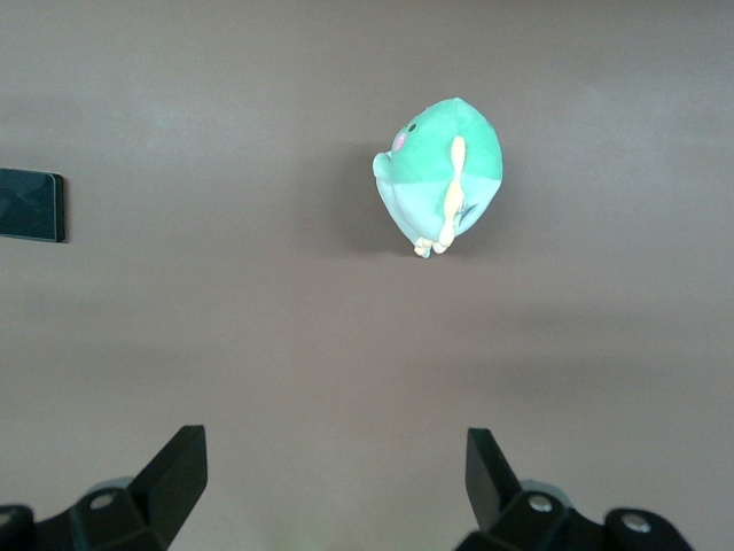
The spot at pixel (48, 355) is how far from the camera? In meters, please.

0.592 m

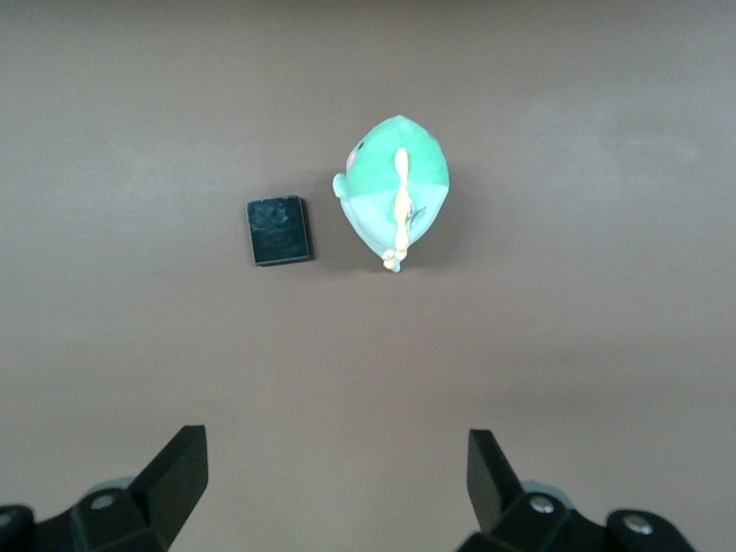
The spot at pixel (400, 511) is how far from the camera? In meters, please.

0.627 m

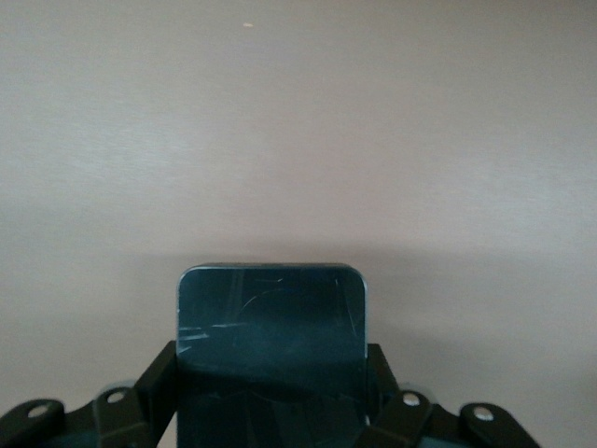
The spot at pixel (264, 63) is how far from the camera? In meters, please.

0.201 m

